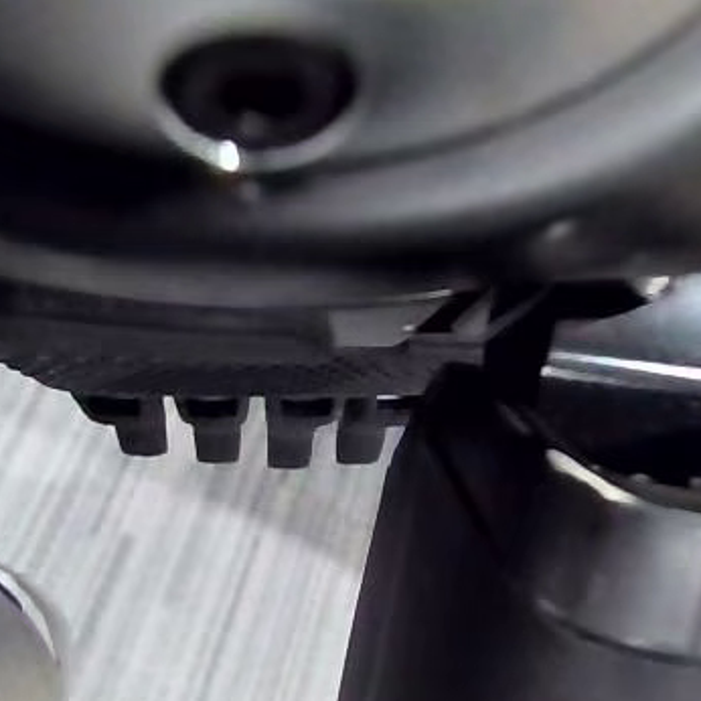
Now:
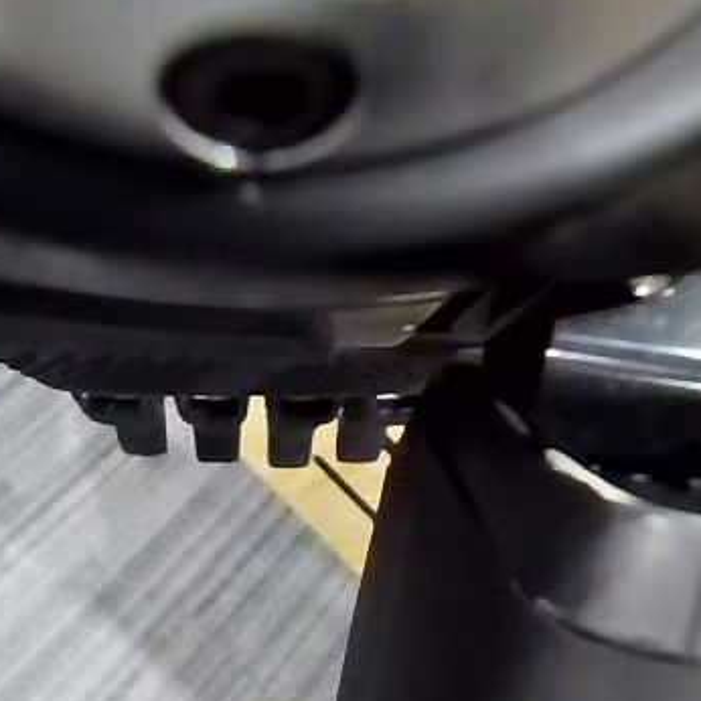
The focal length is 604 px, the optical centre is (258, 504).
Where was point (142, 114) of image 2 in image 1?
on the gripper
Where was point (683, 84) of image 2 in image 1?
on the gripper
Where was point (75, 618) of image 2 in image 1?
[205, 509]
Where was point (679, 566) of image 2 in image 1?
moved
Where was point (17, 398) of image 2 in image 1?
hidden
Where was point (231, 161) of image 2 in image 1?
moved
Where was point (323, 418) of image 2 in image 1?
on the gripper
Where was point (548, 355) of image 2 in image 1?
on the gripper
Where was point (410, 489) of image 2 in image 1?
on the gripper
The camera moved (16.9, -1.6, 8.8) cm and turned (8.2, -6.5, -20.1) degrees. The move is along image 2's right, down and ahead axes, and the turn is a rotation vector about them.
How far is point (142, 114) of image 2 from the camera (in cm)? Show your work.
In image 1: it moves with the camera, so can't triangulate
Depth by eye ≈ 4.2 cm
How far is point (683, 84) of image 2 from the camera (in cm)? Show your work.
In image 1: it moves with the camera, so can't triangulate
Depth by eye ≈ 4.0 cm
